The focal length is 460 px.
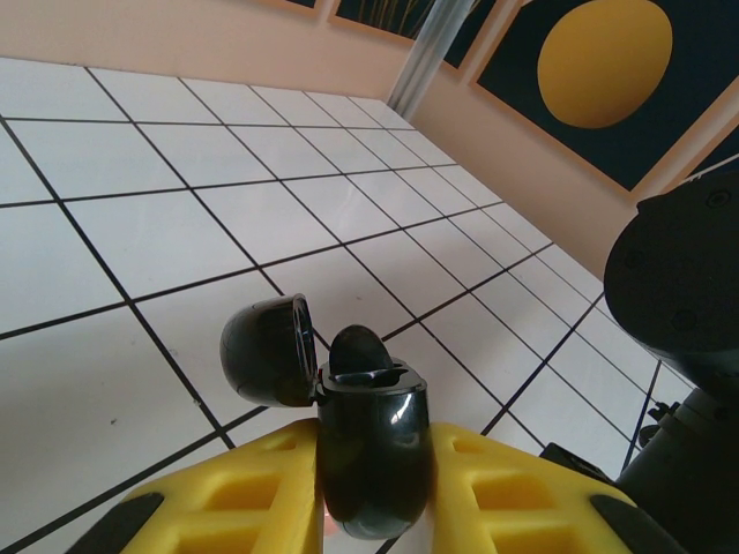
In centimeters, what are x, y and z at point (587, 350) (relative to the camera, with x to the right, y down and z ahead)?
(23.8, 7.7, 49.2)

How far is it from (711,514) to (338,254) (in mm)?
312

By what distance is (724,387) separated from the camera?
0.432 ft

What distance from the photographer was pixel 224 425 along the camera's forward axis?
248mm

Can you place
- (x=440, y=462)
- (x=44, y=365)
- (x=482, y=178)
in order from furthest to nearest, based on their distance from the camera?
(x=482, y=178), (x=44, y=365), (x=440, y=462)

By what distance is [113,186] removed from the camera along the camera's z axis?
34.6cm

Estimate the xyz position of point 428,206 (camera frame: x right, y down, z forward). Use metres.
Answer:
(0.078, -0.093, 0.579)

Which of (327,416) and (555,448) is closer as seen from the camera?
(327,416)

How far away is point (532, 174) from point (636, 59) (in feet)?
0.682

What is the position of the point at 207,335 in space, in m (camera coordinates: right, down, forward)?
(-0.100, 0.035, 0.286)

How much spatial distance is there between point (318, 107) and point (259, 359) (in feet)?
2.087

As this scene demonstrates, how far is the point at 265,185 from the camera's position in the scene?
44.2cm

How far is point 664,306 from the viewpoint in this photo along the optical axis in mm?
129

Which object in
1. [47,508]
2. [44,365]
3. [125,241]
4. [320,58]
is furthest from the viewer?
[320,58]

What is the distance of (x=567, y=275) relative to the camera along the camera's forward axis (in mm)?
624

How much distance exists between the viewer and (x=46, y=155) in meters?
0.336

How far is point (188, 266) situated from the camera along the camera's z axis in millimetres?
321

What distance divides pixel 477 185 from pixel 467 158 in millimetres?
111

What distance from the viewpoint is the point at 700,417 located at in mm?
170

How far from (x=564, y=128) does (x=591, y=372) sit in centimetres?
42.0

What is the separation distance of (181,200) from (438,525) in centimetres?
35.8

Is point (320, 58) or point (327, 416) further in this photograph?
point (320, 58)

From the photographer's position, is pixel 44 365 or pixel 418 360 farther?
pixel 418 360
